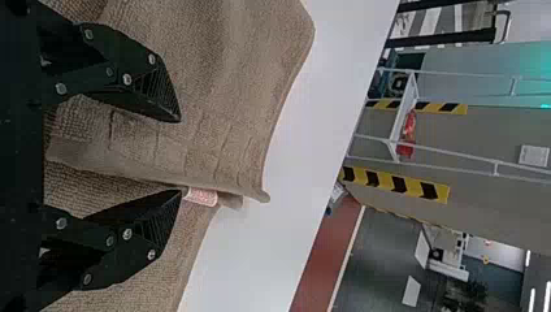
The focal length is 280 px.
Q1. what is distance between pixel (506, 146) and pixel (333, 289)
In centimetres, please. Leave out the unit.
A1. 186.5

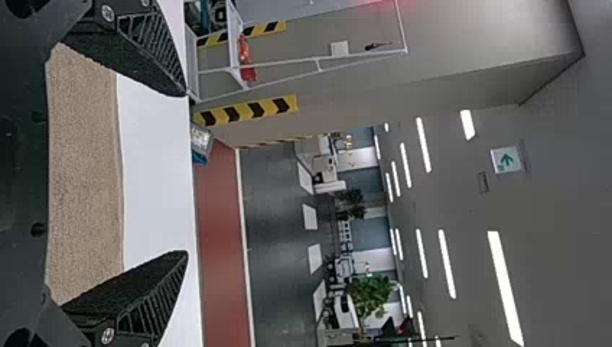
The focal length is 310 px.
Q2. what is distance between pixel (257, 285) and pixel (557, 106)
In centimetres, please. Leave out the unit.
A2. 314.3

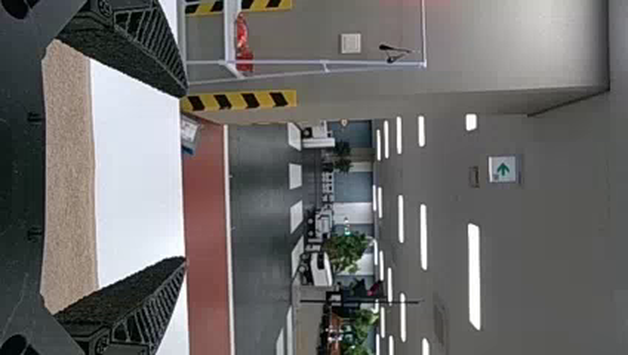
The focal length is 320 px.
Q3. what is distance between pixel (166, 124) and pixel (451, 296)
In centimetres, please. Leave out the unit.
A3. 525.6

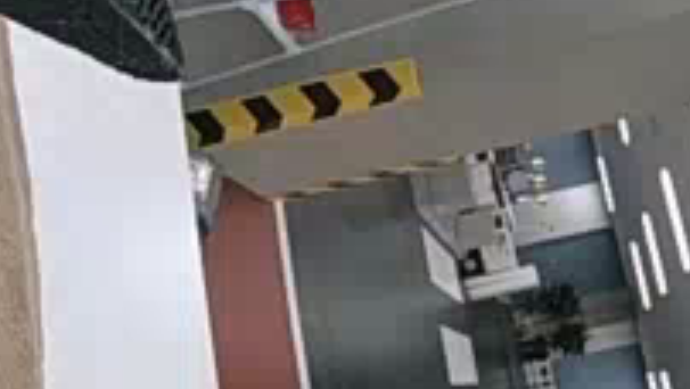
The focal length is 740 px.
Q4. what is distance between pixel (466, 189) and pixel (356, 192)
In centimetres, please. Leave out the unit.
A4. 275.0

